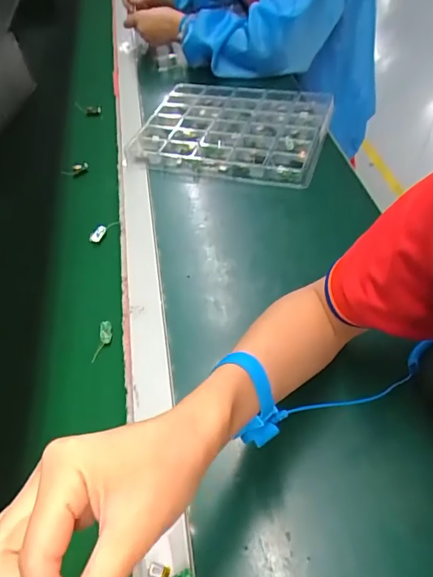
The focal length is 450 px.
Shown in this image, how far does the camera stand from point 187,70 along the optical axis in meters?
0.988

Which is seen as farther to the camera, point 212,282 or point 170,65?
point 170,65

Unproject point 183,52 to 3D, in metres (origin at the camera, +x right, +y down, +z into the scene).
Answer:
(-0.067, -0.478, 0.912)

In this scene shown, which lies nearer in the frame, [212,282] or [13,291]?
[212,282]

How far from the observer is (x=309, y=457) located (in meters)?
0.424

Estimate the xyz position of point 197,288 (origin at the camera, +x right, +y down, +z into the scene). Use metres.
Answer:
(-0.023, 0.000, 0.544)

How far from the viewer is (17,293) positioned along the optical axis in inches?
42.63

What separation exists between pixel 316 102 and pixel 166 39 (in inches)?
18.45

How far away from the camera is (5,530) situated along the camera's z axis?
0.201 m

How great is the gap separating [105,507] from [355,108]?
1020mm

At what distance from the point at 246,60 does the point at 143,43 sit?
31.0 centimetres

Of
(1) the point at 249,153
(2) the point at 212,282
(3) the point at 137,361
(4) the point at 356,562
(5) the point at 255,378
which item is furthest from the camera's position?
(1) the point at 249,153

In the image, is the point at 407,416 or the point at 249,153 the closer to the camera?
the point at 407,416

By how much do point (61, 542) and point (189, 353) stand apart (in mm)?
311

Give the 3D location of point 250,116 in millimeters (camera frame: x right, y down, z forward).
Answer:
(56, -282, 735)

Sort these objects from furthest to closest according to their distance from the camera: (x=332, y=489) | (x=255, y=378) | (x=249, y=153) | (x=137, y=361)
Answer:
(x=249, y=153) > (x=137, y=361) > (x=332, y=489) > (x=255, y=378)

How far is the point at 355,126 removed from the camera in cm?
105.3

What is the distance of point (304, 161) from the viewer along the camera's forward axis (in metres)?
0.643

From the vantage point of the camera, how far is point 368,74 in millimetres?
983

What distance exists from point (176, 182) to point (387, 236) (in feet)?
1.420

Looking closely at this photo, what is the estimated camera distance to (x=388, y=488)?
39.2 cm

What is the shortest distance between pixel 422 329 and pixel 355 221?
0.273 metres

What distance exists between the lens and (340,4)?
833mm
